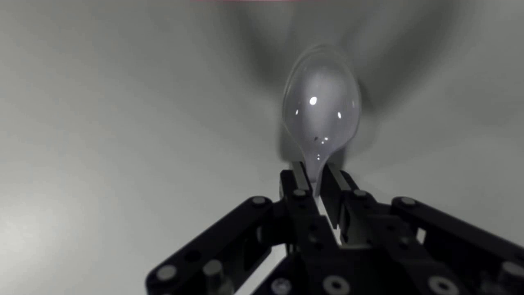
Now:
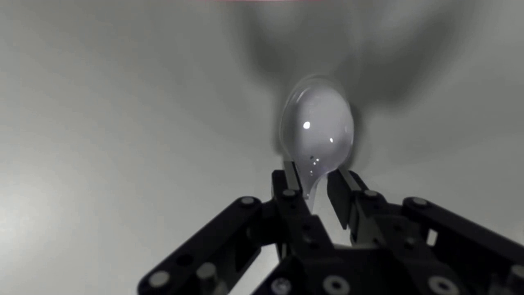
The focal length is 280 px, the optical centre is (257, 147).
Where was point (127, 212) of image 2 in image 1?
[157, 198]
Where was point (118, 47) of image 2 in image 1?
[146, 13]
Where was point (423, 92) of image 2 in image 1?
[486, 35]
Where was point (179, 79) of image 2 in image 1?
[212, 43]
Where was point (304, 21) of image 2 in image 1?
out of view
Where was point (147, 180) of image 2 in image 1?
[178, 161]
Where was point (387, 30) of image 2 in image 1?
out of view
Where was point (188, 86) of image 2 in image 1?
[221, 50]
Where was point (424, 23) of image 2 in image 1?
out of view
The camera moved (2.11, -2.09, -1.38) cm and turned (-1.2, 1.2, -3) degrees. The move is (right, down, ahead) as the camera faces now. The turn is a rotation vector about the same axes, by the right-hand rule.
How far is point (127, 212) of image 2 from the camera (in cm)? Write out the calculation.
Same point in image 1: (157, 198)
Lens distortion: small
Without the rotation = (157, 198) rotated by (1.2, -1.2, 3) degrees = (148, 187)
Parallax in y = 187 - 212 = -25 px
Pixels from centre = 187 - 147 = 40 px
Depth = (focal length * move down - pixels from centre * move ahead) / parallax = (280 * (-2.09) - 40 * (-1.38)) / (-25) = (-585.2 - (-55.2)) / (-25) = -530 / (-25) = 21.2 cm
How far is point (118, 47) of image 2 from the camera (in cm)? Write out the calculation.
Same point in image 1: (146, 13)
Lens distortion: small
Without the rotation = (146, 13) rotated by (1.2, -1.2, 3) degrees = (145, -1)
Parallax in y = -1 - 47 = -48 px
Pixels from centre = -1 - 147 = -148 px
Depth = (focal length * move down - pixels from centre * move ahead) / parallax = (280 * (-2.09) - (-148) * (-1.38)) / (-48) = (-585.2 - 204.24) / (-48) = -789.44 / (-48) = 16.4 cm
